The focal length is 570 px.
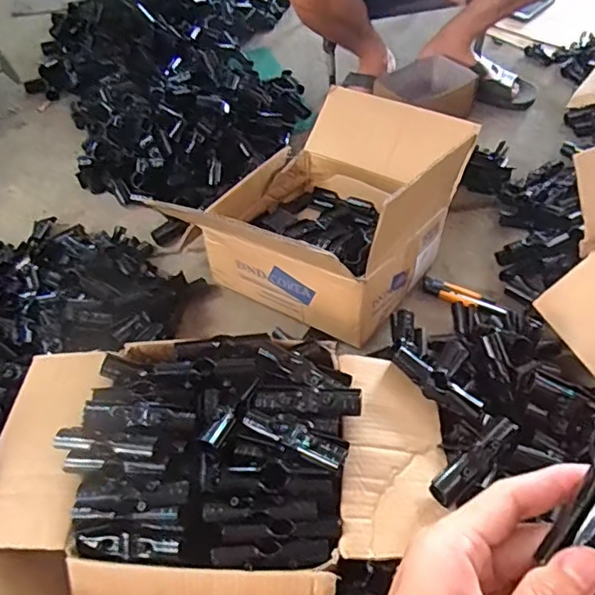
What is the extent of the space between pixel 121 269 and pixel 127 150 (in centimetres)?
30.6

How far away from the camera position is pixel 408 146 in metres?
1.044

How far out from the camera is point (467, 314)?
894mm

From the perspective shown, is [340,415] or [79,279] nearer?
[340,415]

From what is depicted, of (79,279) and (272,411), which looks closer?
(272,411)

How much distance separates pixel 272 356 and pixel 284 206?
41.5cm

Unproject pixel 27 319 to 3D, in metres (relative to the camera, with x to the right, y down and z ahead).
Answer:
(-0.431, 0.035, 0.905)

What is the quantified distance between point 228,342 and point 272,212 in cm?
38.1

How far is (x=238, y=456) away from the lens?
677 mm

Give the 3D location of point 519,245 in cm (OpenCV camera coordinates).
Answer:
(40.2, -9.4, 102.8)

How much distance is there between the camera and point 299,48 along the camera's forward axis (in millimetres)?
1559

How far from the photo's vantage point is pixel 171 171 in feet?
3.757

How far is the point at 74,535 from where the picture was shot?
65.0 centimetres

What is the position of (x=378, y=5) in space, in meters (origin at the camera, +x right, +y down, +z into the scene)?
(0.208, -0.744, 1.445)

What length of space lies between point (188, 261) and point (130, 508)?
552 millimetres

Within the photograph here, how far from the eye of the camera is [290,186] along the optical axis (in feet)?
3.639

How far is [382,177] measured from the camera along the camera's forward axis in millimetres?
1078

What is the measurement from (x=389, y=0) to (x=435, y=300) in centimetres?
88.0

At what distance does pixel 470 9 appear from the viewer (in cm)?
130.5

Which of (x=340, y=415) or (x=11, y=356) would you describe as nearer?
(x=340, y=415)

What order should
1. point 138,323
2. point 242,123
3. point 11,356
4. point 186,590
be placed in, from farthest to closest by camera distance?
1. point 242,123
2. point 138,323
3. point 11,356
4. point 186,590

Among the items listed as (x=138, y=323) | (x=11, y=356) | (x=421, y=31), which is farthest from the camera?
(x=421, y=31)

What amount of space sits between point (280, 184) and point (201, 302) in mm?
276
